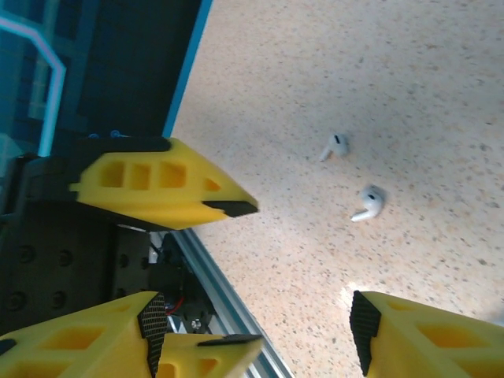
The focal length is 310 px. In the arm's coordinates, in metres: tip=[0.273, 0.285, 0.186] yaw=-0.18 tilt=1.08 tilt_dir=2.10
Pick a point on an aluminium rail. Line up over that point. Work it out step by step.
Aluminium rail: at (228, 303)
Where the gripper would land: (466, 289)
Offset right in the picture ≈ -0.277 m
Offset up in the picture ≈ -0.022 m
Picture right, in the arm's axes = (cos(yaw), sin(yaw)) = (cos(-0.18), sin(-0.18)) = (0.984, -0.179)
Picture up, in the arm's axes = (-sin(yaw), cos(yaw)) = (0.179, 0.984)
Move = offset right · picture right + offset up · picture up = -0.277 · (0.984, -0.179) + (-0.022) · (0.179, 0.984) = (-0.277, 0.028) m
Target = tip + move = (0.273, 0.285) + (-0.277, 0.028) = (-0.004, 0.313) m
Distance to move = √((-0.277)² + 0.028²) = 0.278 m
Lined up before moving (within 0.02 m)? 0.278 ≥ 0.02, so no
